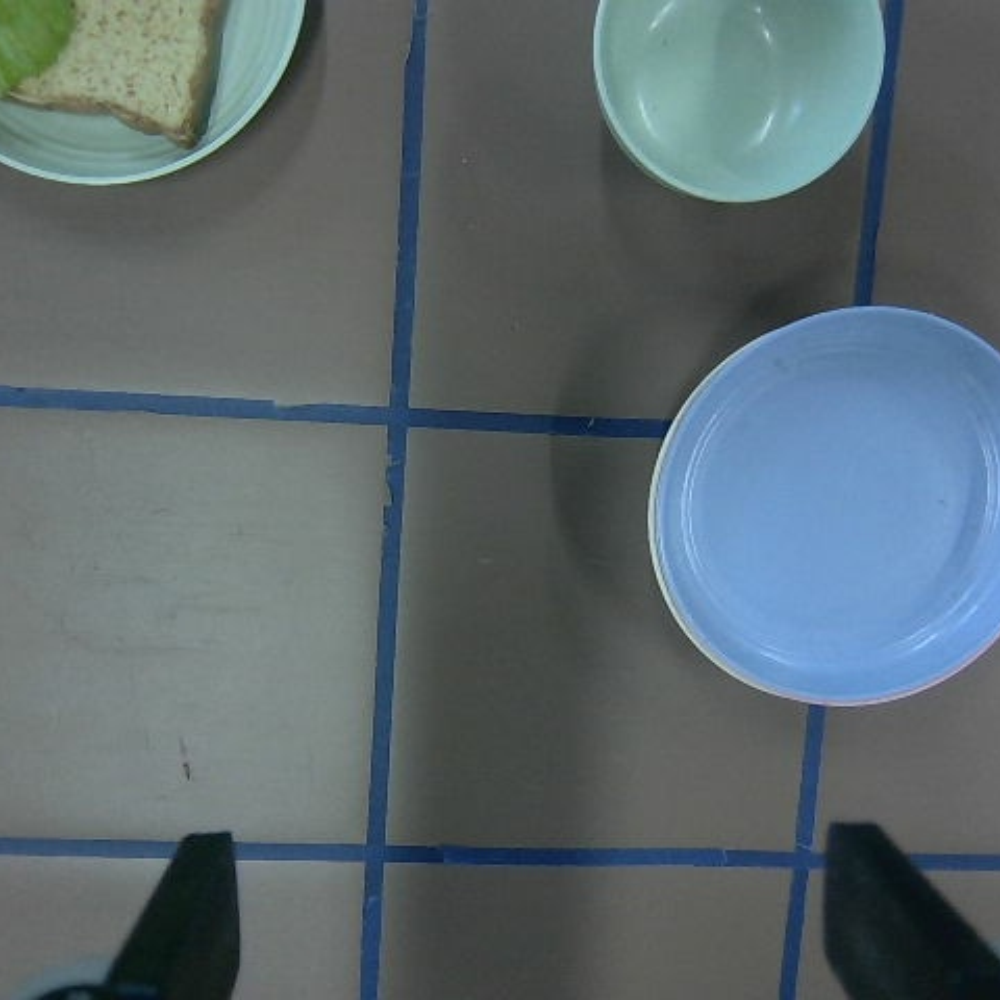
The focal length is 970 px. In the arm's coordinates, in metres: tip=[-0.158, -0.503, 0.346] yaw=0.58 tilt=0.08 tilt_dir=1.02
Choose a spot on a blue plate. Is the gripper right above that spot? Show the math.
Blue plate: at (853, 505)
Where the gripper would land: (427, 559)
Offset right in the picture ≈ 0.229 m
Offset up in the picture ≈ 0.026 m
Picture right, in the arm's axes = (cos(yaw), sin(yaw)) = (cos(0.58), sin(0.58)) = (0.836, 0.548)
Picture up, in the arm's axes = (-sin(yaw), cos(yaw)) = (-0.548, 0.836)
Move = offset right × picture right + offset up × picture up = 0.229 × (0.836, 0.548) + 0.026 × (-0.548, 0.836) = (0.177, 0.147) m
Goal = tip + move = (-0.158, -0.503) + (0.177, 0.147) = (0.019, -0.356) m
Distance to move = √(0.177² + 0.147²) = 0.230 m
Lined up (within 0.02 m)? 0.230 ≥ 0.02, so no
